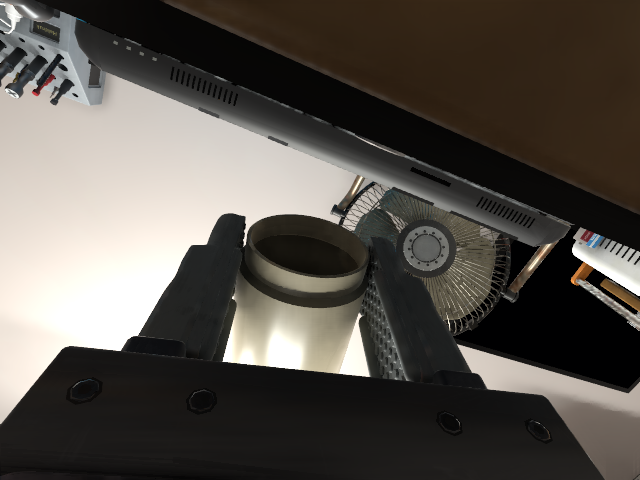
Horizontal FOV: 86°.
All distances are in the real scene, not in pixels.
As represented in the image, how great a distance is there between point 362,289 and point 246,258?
0.046m

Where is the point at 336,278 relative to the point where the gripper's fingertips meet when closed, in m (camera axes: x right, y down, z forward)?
(0.013, 0.007, -0.034)

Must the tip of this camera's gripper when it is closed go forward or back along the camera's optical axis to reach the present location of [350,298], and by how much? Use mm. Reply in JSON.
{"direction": "back", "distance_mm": 26}

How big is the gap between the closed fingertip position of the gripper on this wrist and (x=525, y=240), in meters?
0.154

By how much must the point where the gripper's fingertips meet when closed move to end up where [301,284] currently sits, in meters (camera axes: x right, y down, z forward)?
(0.001, 0.009, -0.036)

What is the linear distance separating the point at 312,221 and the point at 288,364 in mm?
63

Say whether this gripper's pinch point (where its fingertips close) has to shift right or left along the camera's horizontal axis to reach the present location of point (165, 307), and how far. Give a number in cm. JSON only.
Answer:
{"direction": "left", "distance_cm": 3.1}

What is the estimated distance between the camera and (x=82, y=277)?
2.143 ft

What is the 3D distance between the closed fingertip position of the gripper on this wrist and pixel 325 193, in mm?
478

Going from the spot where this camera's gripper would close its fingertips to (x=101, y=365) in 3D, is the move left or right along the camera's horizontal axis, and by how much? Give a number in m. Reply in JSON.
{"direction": "left", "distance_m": 0.030}

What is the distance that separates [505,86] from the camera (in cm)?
2.1

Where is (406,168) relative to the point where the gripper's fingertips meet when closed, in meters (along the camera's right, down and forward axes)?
(0.058, -0.048, 0.049)

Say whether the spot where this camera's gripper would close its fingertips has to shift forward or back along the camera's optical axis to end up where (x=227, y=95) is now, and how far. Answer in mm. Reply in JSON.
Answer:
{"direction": "forward", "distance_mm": 37}

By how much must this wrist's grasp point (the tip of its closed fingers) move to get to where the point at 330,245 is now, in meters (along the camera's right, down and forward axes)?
(0.012, -0.003, 0.011)

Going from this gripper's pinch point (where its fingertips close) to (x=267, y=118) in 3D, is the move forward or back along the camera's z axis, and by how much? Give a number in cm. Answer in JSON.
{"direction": "forward", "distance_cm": 4.2}

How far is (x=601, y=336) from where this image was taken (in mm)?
698

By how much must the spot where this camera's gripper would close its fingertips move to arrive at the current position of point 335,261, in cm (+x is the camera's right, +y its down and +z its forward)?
(1.5, 0.4, 1.2)

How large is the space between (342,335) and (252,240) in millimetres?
52

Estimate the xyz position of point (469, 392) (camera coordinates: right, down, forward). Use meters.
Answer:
(0.030, 0.030, 0.069)

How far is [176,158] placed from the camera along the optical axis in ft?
1.894
